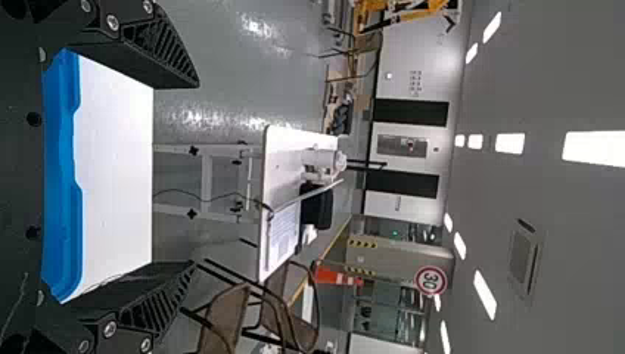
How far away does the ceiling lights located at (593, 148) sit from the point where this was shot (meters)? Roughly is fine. 2.6
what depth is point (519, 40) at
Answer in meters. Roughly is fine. 5.0
